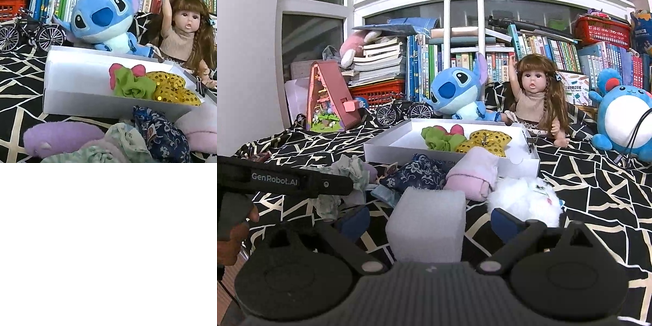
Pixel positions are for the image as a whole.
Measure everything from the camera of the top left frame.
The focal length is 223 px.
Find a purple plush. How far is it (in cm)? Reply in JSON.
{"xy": [57, 138], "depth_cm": 20.3}
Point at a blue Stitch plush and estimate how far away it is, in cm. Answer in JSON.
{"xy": [105, 19], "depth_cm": 44.7}
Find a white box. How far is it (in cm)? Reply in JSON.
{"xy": [66, 100], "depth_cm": 27.7}
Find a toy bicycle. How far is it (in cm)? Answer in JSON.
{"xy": [30, 30], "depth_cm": 50.6}
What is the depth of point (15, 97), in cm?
30.5
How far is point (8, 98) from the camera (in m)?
0.30
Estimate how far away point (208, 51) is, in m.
0.51
